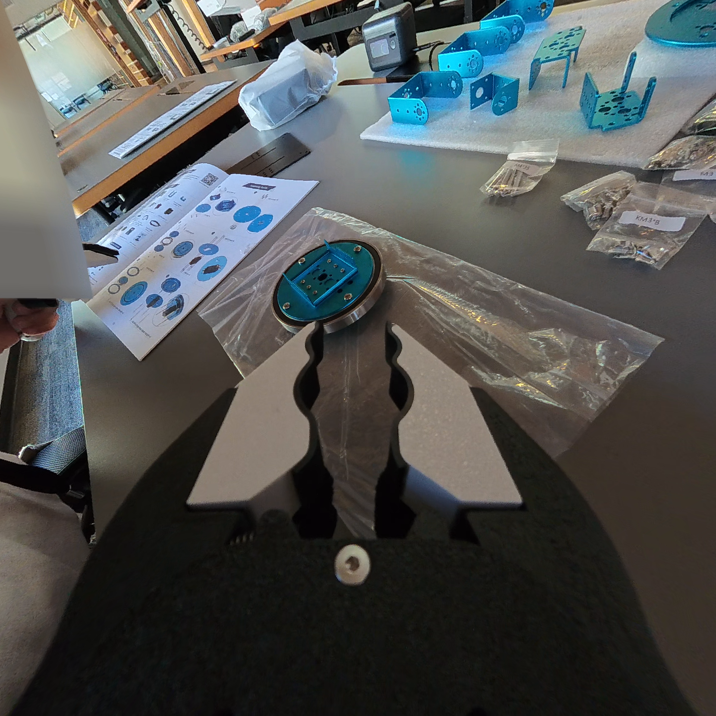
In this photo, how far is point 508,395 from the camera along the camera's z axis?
0.158 m

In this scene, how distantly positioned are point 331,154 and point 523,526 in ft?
1.514

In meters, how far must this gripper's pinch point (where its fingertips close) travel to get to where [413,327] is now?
0.063

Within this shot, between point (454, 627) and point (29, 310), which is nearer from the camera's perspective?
point (454, 627)

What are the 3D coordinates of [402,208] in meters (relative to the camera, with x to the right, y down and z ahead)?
(0.041, -0.139, 0.280)

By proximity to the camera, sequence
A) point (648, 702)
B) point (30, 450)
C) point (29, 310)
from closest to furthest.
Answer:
point (648, 702)
point (29, 310)
point (30, 450)

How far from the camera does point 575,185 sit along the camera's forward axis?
0.222 metres

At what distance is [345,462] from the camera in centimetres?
16.8

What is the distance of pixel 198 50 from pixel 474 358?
5246mm

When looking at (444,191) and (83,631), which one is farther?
(444,191)

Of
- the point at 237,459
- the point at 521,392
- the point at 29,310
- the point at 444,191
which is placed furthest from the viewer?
the point at 29,310

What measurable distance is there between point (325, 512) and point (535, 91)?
0.427 m

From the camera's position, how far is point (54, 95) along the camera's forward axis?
182.24 inches

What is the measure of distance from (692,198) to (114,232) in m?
0.692

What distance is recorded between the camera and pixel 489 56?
15.13 inches

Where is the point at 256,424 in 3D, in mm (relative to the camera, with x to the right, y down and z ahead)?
(-28, 18, 82)

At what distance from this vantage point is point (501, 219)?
0.229 meters

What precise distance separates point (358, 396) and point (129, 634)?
150 millimetres

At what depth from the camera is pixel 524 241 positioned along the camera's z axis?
0.686 feet

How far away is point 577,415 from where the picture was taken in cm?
14.2

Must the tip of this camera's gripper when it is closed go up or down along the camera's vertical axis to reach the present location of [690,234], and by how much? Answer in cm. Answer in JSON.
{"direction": "up", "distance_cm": 5.5}

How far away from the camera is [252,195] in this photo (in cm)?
41.4

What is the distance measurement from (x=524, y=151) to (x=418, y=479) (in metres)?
0.291

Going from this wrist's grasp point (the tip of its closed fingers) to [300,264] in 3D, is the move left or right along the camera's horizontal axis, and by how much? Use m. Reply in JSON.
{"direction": "left", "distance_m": 0.048}

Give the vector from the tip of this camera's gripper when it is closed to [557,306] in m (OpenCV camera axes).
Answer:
(0.117, -0.015, 0.023)

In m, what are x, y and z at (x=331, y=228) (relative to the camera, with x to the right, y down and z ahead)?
(-0.026, -0.128, 0.298)

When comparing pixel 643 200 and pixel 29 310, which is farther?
pixel 29 310
